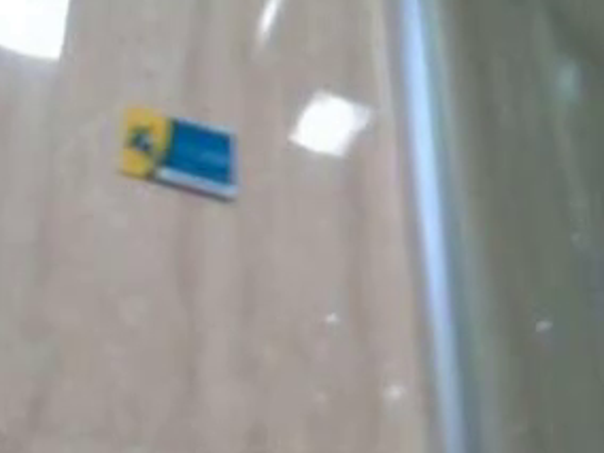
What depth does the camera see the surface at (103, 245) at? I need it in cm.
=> 61.4 cm
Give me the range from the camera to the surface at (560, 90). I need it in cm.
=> 75.0 cm
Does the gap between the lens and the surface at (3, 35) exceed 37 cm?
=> Yep
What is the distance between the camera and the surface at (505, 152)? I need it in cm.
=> 77.3 cm
